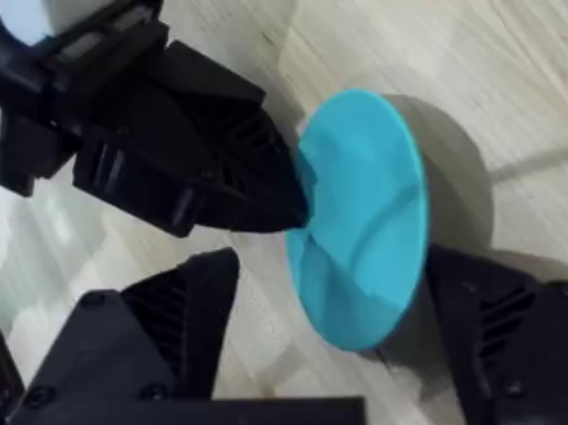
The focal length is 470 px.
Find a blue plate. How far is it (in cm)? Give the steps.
Pixel: (357, 249)
Opposite edges: (343, 348), (376, 96)
Span in the image = √((376 - 343)² + (348 - 96)²) = 254 px
Actual span ≈ 10.9 cm
Distance = focal length · actual span / span in the image = 470 · 10.9 / 254 = 20.2 cm
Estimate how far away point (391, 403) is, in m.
0.239
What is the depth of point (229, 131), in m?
0.225
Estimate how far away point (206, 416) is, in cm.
10.0
